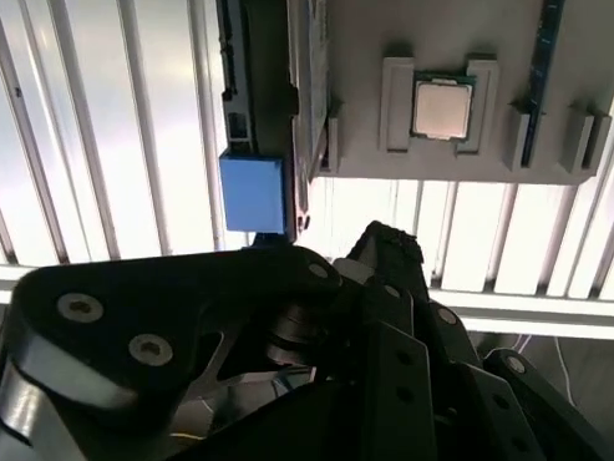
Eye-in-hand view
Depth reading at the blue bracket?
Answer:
The distance between the camera and the blue bracket comes out to 6.5 inches.
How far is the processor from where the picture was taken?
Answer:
In camera coordinates, the processor has a depth of 11.3 inches.
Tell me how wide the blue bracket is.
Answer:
The real width of the blue bracket is roughly 0.8 inches.
